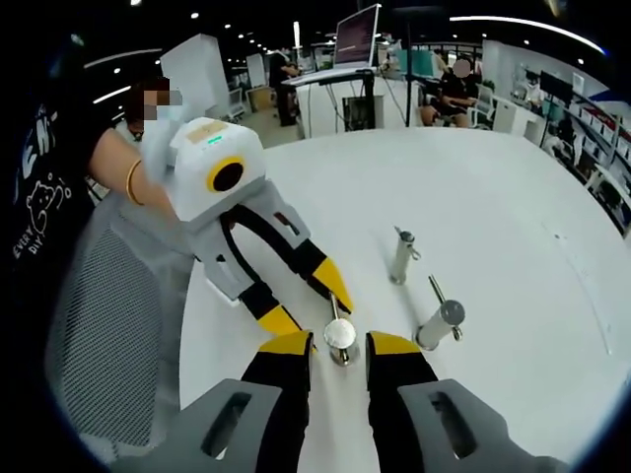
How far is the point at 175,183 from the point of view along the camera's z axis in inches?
3.81

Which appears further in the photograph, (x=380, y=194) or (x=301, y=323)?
(x=380, y=194)

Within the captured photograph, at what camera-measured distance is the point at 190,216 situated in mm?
114

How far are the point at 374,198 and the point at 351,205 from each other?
0.123ft

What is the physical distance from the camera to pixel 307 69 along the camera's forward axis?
3089mm

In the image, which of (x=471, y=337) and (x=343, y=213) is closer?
(x=471, y=337)

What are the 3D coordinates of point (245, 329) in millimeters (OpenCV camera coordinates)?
(-84, 90, 188)

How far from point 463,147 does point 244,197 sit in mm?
543

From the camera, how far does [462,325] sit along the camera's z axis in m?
0.161

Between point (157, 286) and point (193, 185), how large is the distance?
0.246 m

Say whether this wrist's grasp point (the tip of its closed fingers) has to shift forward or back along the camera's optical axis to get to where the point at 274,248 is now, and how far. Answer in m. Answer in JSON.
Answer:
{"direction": "forward", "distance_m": 0.044}

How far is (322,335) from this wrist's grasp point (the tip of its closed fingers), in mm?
59

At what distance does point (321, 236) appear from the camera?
0.263 m

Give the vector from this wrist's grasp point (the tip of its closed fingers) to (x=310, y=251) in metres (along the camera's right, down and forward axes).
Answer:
(-0.018, -0.053, 0.039)

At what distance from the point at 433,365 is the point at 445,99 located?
2373 millimetres

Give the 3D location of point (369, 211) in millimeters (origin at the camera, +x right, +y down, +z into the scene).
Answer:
(57, -41, 284)

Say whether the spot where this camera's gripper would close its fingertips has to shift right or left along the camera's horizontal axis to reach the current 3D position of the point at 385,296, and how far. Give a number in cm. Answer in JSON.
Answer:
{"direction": "right", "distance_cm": 5.3}

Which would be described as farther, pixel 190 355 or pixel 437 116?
pixel 437 116

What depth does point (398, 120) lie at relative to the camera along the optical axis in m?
1.769

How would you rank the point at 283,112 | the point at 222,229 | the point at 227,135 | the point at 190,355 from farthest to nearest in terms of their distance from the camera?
the point at 283,112 > the point at 190,355 > the point at 222,229 > the point at 227,135

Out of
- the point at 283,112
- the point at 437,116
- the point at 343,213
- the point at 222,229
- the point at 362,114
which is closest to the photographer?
the point at 222,229

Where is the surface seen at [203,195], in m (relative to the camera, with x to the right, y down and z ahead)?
(-0.076, -0.028, 0.110)

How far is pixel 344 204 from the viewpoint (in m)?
0.301

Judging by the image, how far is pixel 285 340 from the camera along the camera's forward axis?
96mm

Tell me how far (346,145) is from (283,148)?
0.522 ft

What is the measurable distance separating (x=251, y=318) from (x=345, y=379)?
0.364 feet

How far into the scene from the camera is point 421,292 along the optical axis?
19.4cm
